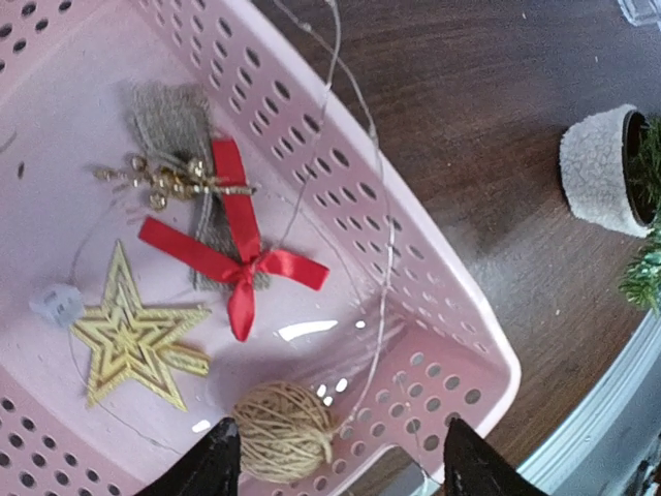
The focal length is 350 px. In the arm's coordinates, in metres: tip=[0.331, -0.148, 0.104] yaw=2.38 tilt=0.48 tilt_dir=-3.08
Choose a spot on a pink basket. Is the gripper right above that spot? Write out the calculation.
Pink basket: pixel (69, 54)
Spot straight below the gripper: (285, 343)
Gap right in the image ≈ -0.121 m
Gap up in the image ≈ 0.156 m
Image right, in the arm's axes = (cos(yaw), sin(yaw)) = (cos(2.38), sin(2.38)) = (-0.724, 0.690)
Image up, in the arm's axes = (-sin(yaw), cos(yaw)) = (-0.690, -0.724)
Move = gap right × image right + gap up × image up = -0.121 × (-0.724, 0.690) + 0.156 × (-0.690, -0.724) = (-0.020, -0.196) m
Target = tip + move = (0.331, -0.148) + (-0.020, -0.196) = (0.311, -0.344) m
Length of the move = √((-0.020)² + (-0.196)²) = 0.197 m
Lined up (within 0.02 m)? 0.197 ≥ 0.02, so no
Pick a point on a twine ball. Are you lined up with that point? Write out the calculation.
Twine ball: pixel (285, 423)
Spot straight below the gripper: (285, 343)
Gap right in the image ≈ -0.008 m
Gap up in the image ≈ -0.025 m
Image right, in the arm's axes = (cos(yaw), sin(yaw)) = (cos(2.38), sin(2.38)) = (-0.724, 0.690)
Image up, in the arm's axes = (-sin(yaw), cos(yaw)) = (-0.690, -0.724)
Move = gap right × image right + gap up × image up = -0.008 × (-0.724, 0.690) + (-0.025) × (-0.690, -0.724) = (0.023, 0.013) m
Target = tip + move = (0.331, -0.148) + (0.023, 0.013) = (0.354, -0.135) m
Length of the move = √(0.023² + 0.013²) = 0.026 m
Lined up (within 0.02 m)? 0.026 ≥ 0.02, so no
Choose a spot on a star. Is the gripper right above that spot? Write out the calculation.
Star: pixel (131, 338)
Spot straight below the gripper: (285, 343)
Gap right in the image ≈ -0.081 m
Gap up in the image ≈ 0.008 m
Image right, in the arm's axes = (cos(yaw), sin(yaw)) = (cos(2.38), sin(2.38)) = (-0.724, 0.690)
Image up, in the arm's axes = (-sin(yaw), cos(yaw)) = (-0.690, -0.724)
Move = gap right × image right + gap up × image up = -0.081 × (-0.724, 0.690) + 0.008 × (-0.690, -0.724) = (0.053, -0.062) m
Target = tip + move = (0.331, -0.148) + (0.053, -0.062) = (0.384, -0.210) m
Length of the move = √(0.053² + (-0.062)²) = 0.082 m
Lined up (within 0.02 m)? 0.082 ≥ 0.02, so no
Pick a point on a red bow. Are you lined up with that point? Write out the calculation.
Red bow: pixel (279, 262)
Spot straight below the gripper: (285, 343)
Gap right in the image ≈ -0.004 m
Gap up in the image ≈ 0.045 m
Image right, in the arm's axes = (cos(yaw), sin(yaw)) = (cos(2.38), sin(2.38)) = (-0.724, 0.690)
Image up, in the arm's axes = (-sin(yaw), cos(yaw)) = (-0.690, -0.724)
Move = gap right × image right + gap up × image up = -0.004 × (-0.724, 0.690) + 0.045 × (-0.690, -0.724) = (-0.028, -0.035) m
Target = tip + move = (0.331, -0.148) + (-0.028, -0.035) = (0.303, -0.183) m
Length of the move = √((-0.028)² + (-0.035)²) = 0.045 m
Lined up (within 0.02 m)? 0.045 ≥ 0.02, so no
